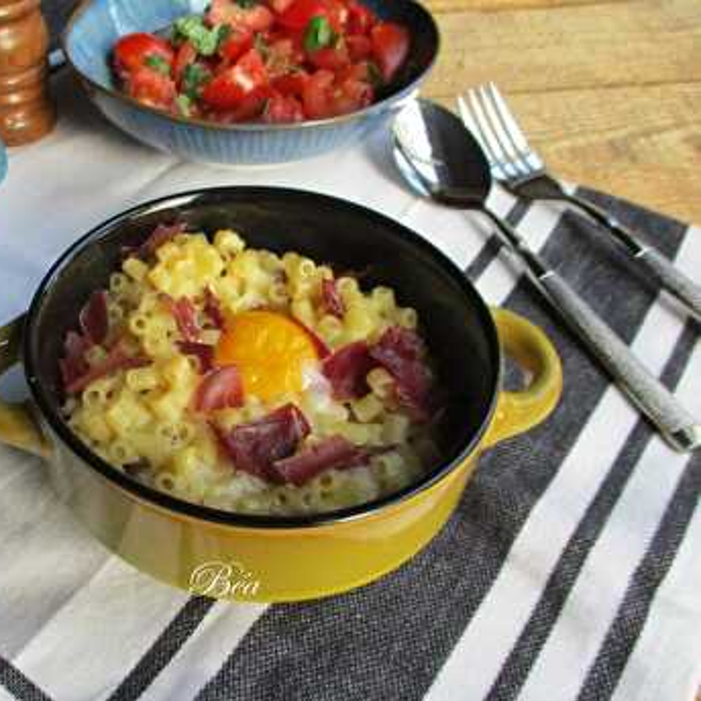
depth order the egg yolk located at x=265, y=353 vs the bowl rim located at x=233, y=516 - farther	The egg yolk
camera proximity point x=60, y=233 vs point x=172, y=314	Point x=172, y=314
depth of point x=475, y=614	42 centimetres
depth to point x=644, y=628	41 centimetres
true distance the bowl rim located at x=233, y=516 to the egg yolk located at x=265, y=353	8 centimetres
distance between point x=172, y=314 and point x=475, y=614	13 centimetres
